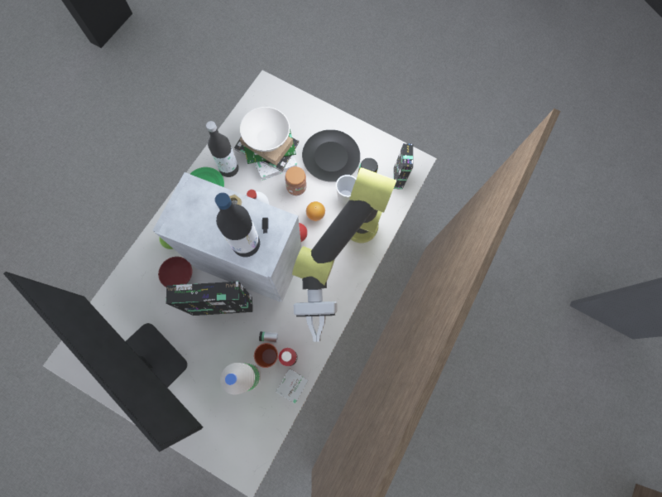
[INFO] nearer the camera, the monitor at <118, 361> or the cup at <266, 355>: The monitor.
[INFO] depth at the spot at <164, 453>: 2.17 metres.
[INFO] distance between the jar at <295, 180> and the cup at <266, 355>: 0.63 metres.
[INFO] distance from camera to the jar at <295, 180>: 1.51 metres.
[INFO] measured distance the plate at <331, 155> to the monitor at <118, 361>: 1.04 metres.
